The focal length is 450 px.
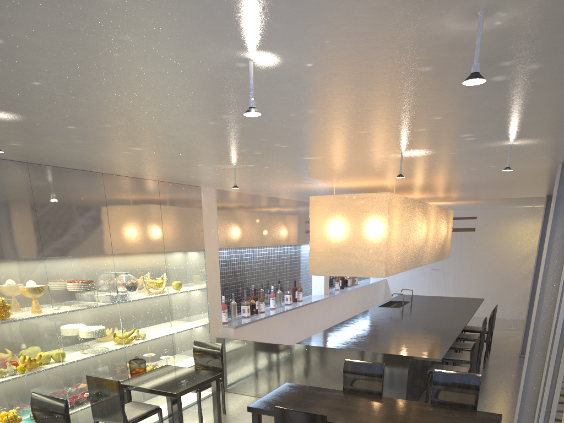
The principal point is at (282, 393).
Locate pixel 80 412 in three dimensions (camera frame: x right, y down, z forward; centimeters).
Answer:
(-90, 8, 202)

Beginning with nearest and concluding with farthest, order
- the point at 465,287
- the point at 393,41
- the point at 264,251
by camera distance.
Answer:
the point at 393,41, the point at 264,251, the point at 465,287

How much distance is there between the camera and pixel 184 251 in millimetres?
2479

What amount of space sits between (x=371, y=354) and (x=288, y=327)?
127cm

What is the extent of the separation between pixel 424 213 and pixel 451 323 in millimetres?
765

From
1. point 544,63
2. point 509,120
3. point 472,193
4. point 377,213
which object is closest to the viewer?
point 544,63

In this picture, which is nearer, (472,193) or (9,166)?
(9,166)

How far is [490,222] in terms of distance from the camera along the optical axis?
5202mm

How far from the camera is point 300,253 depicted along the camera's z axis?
4.05 metres

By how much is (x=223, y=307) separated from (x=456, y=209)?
3.49 metres

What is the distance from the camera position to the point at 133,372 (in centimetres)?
227

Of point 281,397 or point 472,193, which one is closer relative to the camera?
point 281,397

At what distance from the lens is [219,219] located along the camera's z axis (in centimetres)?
272

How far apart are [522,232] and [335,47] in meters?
5.31

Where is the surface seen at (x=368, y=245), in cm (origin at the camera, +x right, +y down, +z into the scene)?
(46, -78, 239)

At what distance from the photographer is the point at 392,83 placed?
830 mm

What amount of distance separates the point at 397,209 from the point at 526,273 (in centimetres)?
352

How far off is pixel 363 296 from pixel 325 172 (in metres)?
3.26

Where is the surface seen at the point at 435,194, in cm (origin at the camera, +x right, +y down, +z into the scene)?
(106, -138, 314)

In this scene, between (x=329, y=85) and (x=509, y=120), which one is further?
(x=509, y=120)

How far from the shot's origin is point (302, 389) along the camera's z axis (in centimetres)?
202

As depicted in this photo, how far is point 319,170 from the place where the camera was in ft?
6.34

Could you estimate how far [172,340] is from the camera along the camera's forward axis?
2500 millimetres
